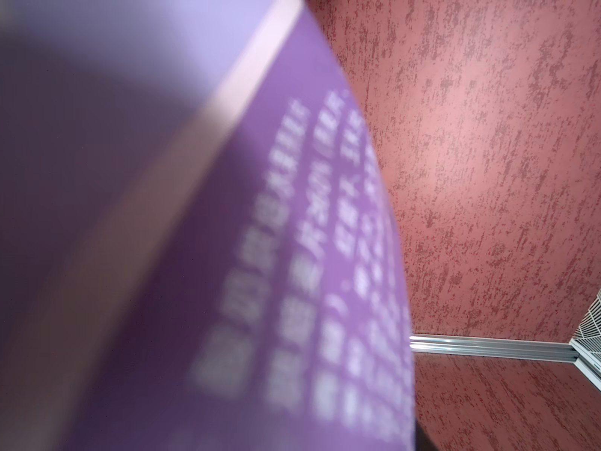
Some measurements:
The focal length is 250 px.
Question: Work out how far the spot at pixel (407, 205) is from the camera's viewpoint.
a) 178 millimetres b) 268 millimetres c) 607 millimetres d) 403 millimetres
Answer: c

Question: Less than 200 millimetres between the lens and the spot at pixel (480, 18)?
a) No b) Yes
Answer: a

Question: What is the distance between the camera and the spot at pixel (464, 371)?
a) 686 millimetres b) 1501 millimetres
Answer: a

Question: In this picture, how far from the camera is the spot at pixel (564, 188)?
a) 811 millimetres b) 551 millimetres
Answer: b

Question: Camera-to-spot at pixel (497, 97) range?
a) 497 millimetres b) 318 millimetres
Answer: a

Question: What's the z-distance of the spot at pixel (473, 202) from the camera?
a) 587 millimetres b) 302 millimetres c) 2220 millimetres d) 1141 millimetres
Answer: a

Question: What's the range from the camera to the spot at pixel (452, 146)?
a) 543 millimetres b) 306 millimetres c) 964 millimetres d) 1711 millimetres
Answer: a

